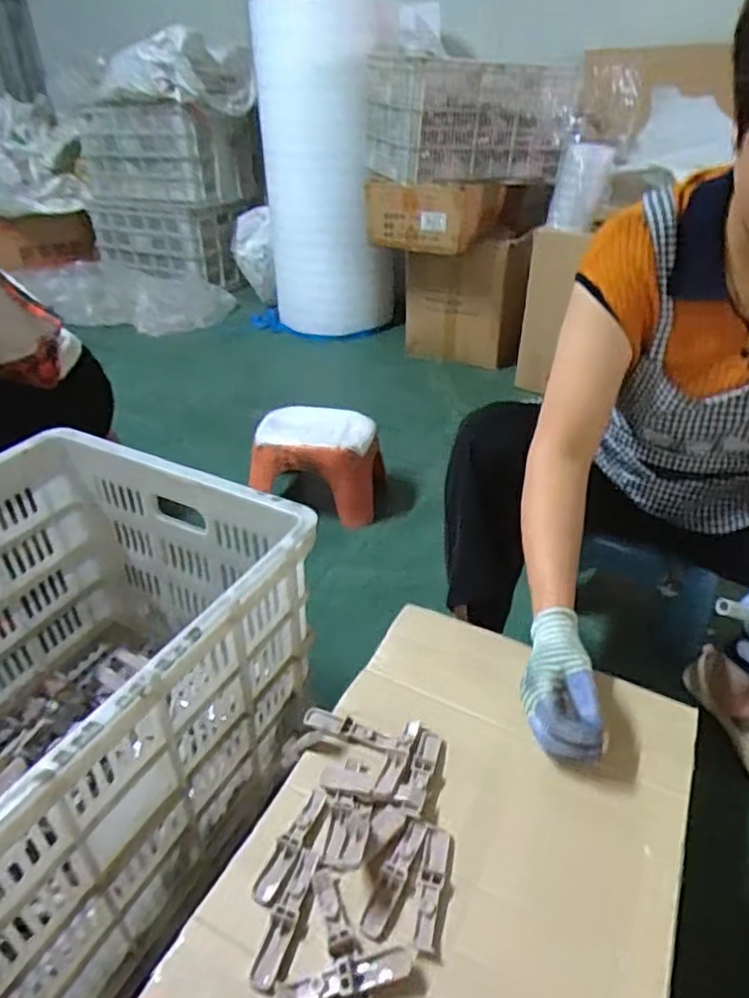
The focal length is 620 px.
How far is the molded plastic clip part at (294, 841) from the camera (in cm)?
54.2
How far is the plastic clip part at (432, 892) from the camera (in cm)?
51.5
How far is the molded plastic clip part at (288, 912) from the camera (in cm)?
49.6
